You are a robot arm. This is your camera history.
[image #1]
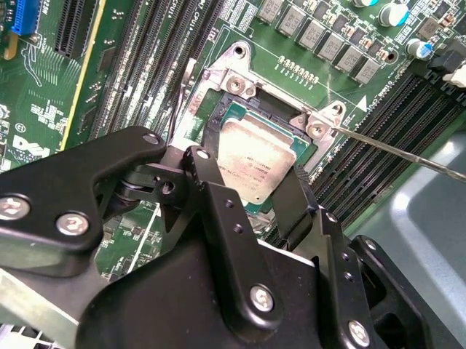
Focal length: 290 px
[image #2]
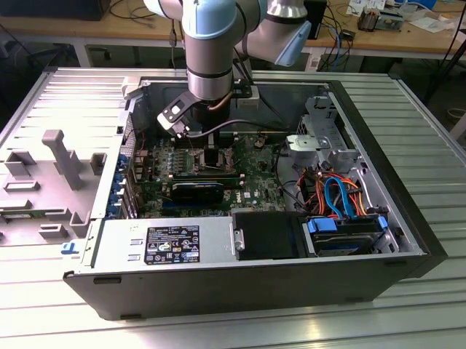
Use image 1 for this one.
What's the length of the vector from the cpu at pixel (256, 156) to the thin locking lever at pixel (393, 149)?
About 2.5 inches, straight-line.
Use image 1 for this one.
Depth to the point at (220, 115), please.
5.6 inches, roughly.
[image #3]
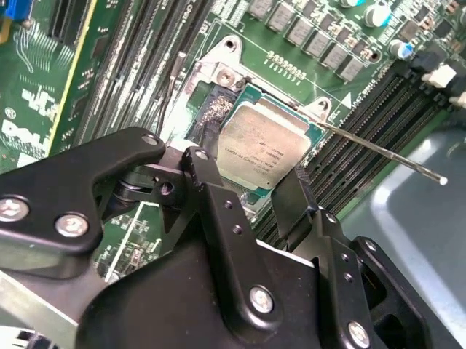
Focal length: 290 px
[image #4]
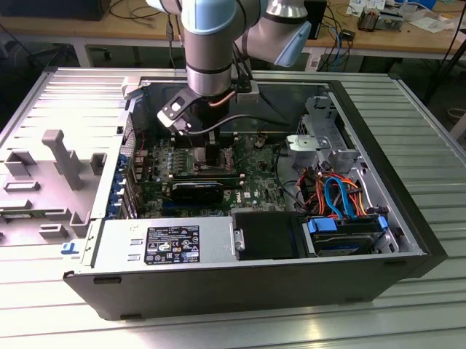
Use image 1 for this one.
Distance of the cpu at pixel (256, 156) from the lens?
I'd estimate 5.9 inches.
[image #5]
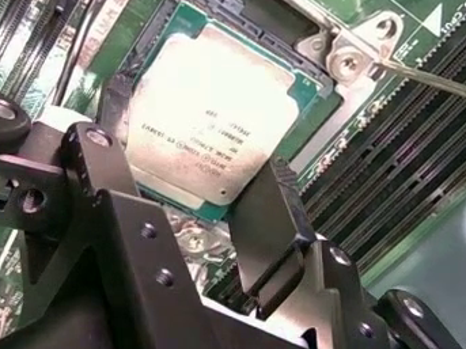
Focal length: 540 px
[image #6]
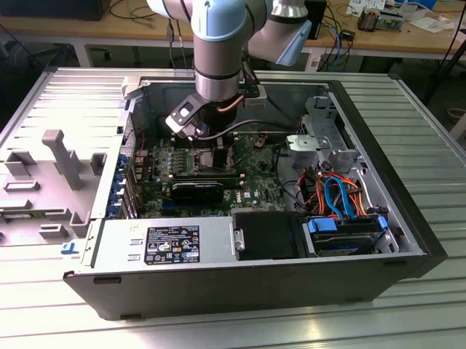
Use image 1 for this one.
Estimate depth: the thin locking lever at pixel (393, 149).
I'd say 4.4 inches.
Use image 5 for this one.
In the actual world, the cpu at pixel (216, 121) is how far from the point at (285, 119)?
About 0.7 inches apart.
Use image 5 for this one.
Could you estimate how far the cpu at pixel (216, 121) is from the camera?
I'd estimate 5.8 inches.
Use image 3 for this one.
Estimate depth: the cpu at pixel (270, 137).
It's about 5.6 inches away.
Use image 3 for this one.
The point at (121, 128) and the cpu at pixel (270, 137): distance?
About 3.1 inches.
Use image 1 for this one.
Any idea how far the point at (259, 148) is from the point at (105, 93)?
That's roughly 3.1 inches.
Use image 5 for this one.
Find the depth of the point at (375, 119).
Maybe 6.4 inches.
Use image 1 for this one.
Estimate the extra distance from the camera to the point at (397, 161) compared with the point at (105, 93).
0.8 inches more distance.
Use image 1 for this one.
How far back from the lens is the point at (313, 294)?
About 3.2 inches.
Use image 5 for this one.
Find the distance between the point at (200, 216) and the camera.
Maybe 6.7 inches.
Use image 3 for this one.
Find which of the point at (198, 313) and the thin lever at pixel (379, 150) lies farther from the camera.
The thin lever at pixel (379, 150), I'd say.
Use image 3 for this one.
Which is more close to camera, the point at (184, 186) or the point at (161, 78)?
The point at (184, 186) is nearer the lens.
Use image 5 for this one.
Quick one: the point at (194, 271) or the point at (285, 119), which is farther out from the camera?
Looks like the point at (194, 271).
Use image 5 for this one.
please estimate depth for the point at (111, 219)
Estimated at 3.4 inches.
